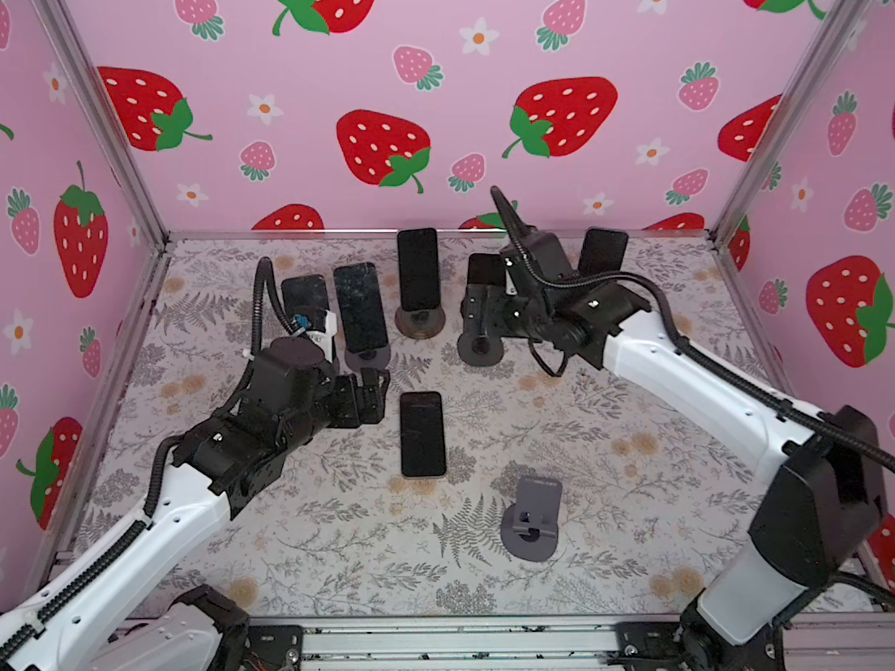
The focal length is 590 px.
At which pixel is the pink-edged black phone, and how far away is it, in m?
(423, 441), 0.936 m
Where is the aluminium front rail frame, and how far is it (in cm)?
(597, 656), 77.0 cm
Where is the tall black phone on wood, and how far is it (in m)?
(419, 276), 1.008 m
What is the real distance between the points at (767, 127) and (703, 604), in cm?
84.0
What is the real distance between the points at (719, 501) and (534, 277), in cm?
52.2
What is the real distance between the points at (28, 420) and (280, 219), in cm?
60.0
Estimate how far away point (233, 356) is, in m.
1.043
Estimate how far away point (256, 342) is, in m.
0.578
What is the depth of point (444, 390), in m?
1.003
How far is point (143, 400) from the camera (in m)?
0.994
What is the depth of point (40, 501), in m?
0.894
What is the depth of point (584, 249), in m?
1.003
